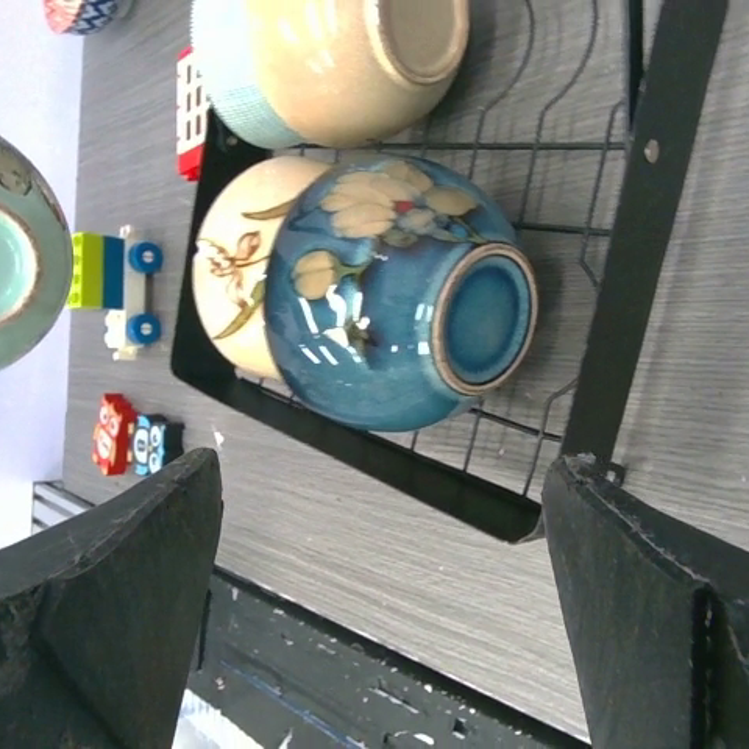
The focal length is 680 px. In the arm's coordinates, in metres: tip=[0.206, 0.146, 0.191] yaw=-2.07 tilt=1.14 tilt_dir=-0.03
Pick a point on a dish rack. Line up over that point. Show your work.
Dish rack: pixel (532, 120)
Where the gripper would land: (695, 446)
Offset right in the image ≈ -0.070 m
Offset up in the image ≈ 0.160 m
Image right, in the arm's axes = (cos(yaw), sin(yaw)) = (cos(-2.07), sin(-2.07)) = (-0.479, -0.878)
Image up, in the arm's axes = (-sin(yaw), cos(yaw)) = (0.878, -0.479)
Move = offset right · image right + offset up · image up = -0.070 · (-0.479, -0.878) + 0.160 · (0.878, -0.479) = (0.174, -0.015) m
Goal = tip + move = (0.206, 0.146) + (0.174, -0.015) = (0.380, 0.131) m
Distance to move = √(0.174² + (-0.015)²) = 0.175 m
Lined up before moving (within 0.02 m)? 0.175 ≥ 0.02, so no
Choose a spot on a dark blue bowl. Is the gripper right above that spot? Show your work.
Dark blue bowl: pixel (400, 281)
Where the gripper would land: (695, 446)
Offset right in the image ≈ -0.058 m
Offset up in the image ≈ 0.061 m
Image right, in the arm's axes = (cos(yaw), sin(yaw)) = (cos(-2.07), sin(-2.07)) = (-0.479, -0.878)
Image up, in the arm's axes = (-sin(yaw), cos(yaw)) = (0.878, -0.479)
Move = offset right · image right + offset up · image up = -0.058 · (-0.479, -0.878) + 0.061 · (0.878, -0.479) = (0.081, 0.022) m
Goal = tip + move = (0.206, 0.146) + (0.081, 0.022) = (0.287, 0.168) m
Distance to move = √(0.081² + 0.022²) = 0.084 m
Lined up (within 0.02 m)? 0.084 ≥ 0.02, so no
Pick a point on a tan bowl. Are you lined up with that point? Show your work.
Tan bowl: pixel (244, 219)
Where the gripper would land: (695, 446)
Offset right in the image ≈ -0.148 m
Offset up in the image ≈ 0.103 m
Image right, in the arm's axes = (cos(yaw), sin(yaw)) = (cos(-2.07), sin(-2.07)) = (-0.479, -0.878)
Image up, in the arm's axes = (-sin(yaw), cos(yaw)) = (0.878, -0.479)
Move = offset right · image right + offset up · image up = -0.148 · (-0.479, -0.878) + 0.103 · (0.878, -0.479) = (0.161, 0.081) m
Goal = tip + move = (0.206, 0.146) + (0.161, 0.081) = (0.367, 0.227) m
Distance to move = √(0.161² + 0.081²) = 0.180 m
Lined up (within 0.02 m)? 0.180 ≥ 0.02, so no
